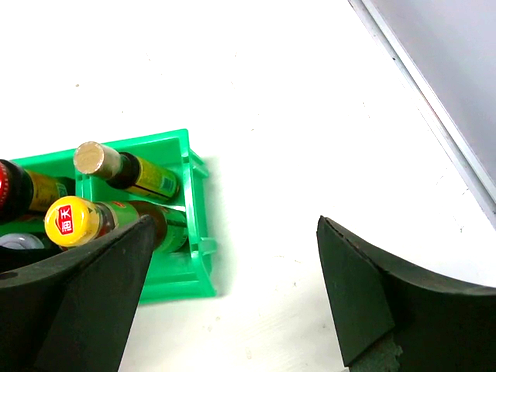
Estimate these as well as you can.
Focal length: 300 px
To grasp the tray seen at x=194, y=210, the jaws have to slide left.
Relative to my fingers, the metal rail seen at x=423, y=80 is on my right.
